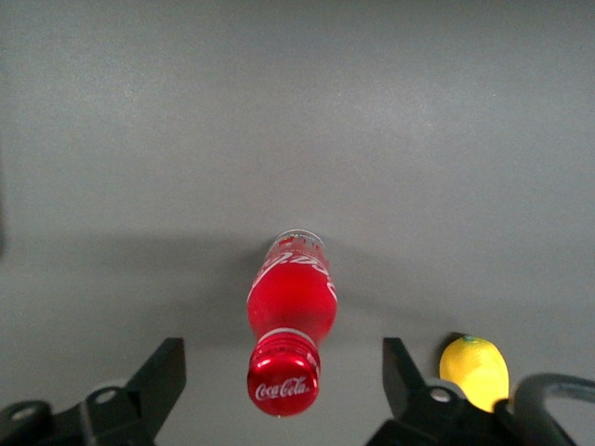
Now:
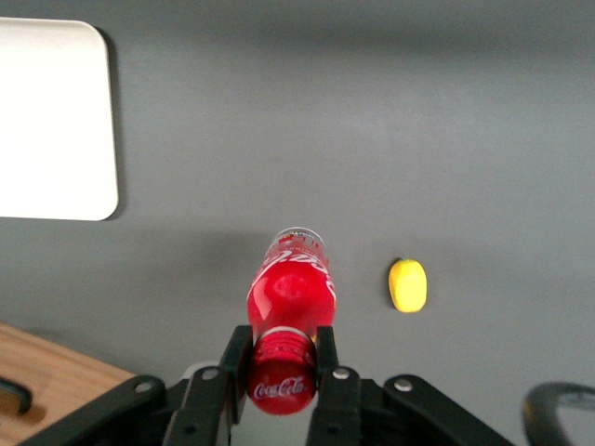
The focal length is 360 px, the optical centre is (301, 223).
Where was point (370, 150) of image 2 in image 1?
[412, 155]
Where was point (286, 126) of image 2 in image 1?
[269, 113]
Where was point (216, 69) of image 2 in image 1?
[149, 14]
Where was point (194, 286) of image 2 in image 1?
[117, 378]
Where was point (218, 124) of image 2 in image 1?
[153, 110]
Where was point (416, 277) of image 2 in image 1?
[494, 373]
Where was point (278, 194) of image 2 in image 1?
[255, 228]
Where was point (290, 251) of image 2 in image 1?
moved
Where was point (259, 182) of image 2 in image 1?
[224, 207]
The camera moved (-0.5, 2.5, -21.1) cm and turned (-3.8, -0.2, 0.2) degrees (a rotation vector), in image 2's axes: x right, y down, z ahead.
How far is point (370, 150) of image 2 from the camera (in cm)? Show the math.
Same point in image 1: (412, 155)
Lens distortion: small
Without the rotation = (412, 155) rotated by (3.8, 0.2, -0.2) degrees = (415, 129)
Parallax in x = 415 − 370 = 45 px
Pixels from centre = 415 − 301 = 114 px
Depth = (focal length × move right − pixels from centre × move ahead) ÷ parallax = (360 × (-0.5) − 114 × (-21.1)) ÷ 45 = (-180 − (-2405.4)) ÷ 45 = 2225.4 ÷ 45 = 49.5 cm
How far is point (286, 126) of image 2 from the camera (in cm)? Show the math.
Same point in image 1: (269, 113)
Lens distortion: small
Without the rotation = (269, 113) rotated by (3.8, 0.2, -0.2) degrees = (269, 86)
Parallax in y = 86 − 126 = -40 px
Pixels from centre = 86 − 223 = -137 px
Depth = (focal length × move down − pixels from centre × move ahead) ÷ parallax = (360 × 2.5 − (-137) × (-21.1)) ÷ (-40) = (900 − 2890.7) ÷ (-40) = -1990.7 ÷ (-40) = 49.8 cm
